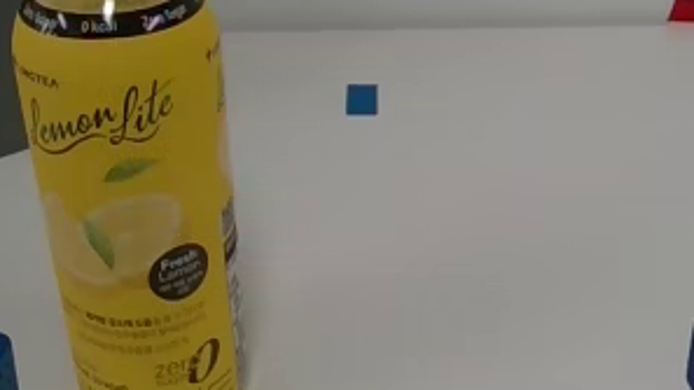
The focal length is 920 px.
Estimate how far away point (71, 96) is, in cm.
26.0
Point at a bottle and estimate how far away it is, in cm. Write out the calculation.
Location: (122, 80)
Edges: (30, 155), (226, 136)
Apparent span = √((226 - 30)² + (155 - 136)²) = 197 px
Actual span ≈ 6.0 cm
Depth = focal length · actual span / apparent span = 920 · 6.0 / 197 = 28.0 cm
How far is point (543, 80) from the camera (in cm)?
58.2
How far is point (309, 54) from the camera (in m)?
0.619
